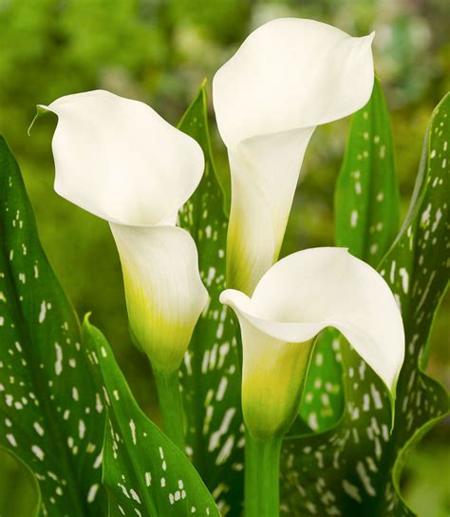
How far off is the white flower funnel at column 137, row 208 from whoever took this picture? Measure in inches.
Close to 21.8 inches.
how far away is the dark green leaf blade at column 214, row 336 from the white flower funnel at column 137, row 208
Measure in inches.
The distance is about 4.1 inches.
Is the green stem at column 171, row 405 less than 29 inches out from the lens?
yes
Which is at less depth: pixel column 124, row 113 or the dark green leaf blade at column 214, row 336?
Pixel column 124, row 113 is in front.
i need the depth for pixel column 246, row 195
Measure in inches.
20.2 inches.
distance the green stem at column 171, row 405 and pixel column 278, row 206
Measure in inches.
Approximately 3.7 inches.
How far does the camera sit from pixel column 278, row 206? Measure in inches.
It's 20.5 inches away.
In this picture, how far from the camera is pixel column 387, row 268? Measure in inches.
22.9 inches, roughly.
